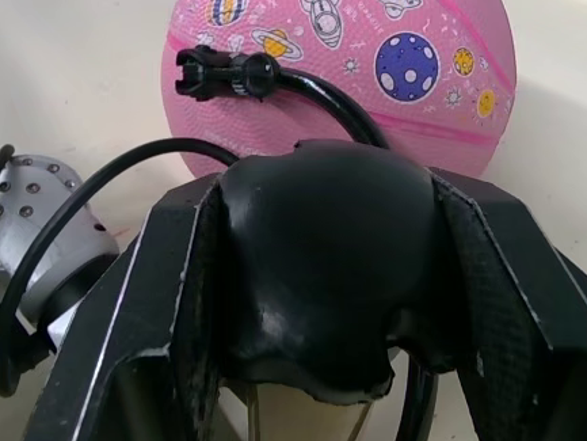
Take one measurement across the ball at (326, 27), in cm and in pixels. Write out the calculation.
Actual span ~ 15.6 cm
Opposite edges: (174, 13), (511, 45)
Span in the image = sqrt((511 - 174)**2 + (45 - 13)**2) = 339 px
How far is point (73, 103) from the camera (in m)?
0.44
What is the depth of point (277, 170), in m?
0.08
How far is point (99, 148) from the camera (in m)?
0.39
